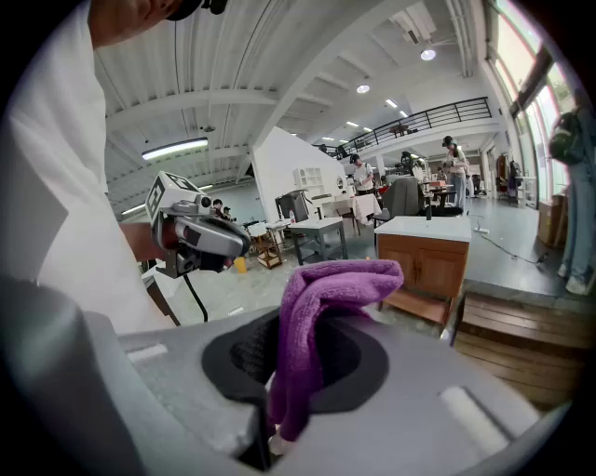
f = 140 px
- How far does the cabinet at (425, 265) lie from the point of view of this shot? Round it. Reply in plain English.
- Its depth is about 73 centimeters.
- Estimate depth: the cloth at (312, 316). Round it. Reply in plain English.
- That's 8 centimeters.
- Guess how far the point at (422, 232) is from the lens. Round it. Reply in plain English.
- The depth is 72 centimeters.
- What distance separates the cloth at (312, 316) from the cabinet at (425, 265)? Round it. Reply in plain English.
- Roughly 107 centimeters in a straight line.
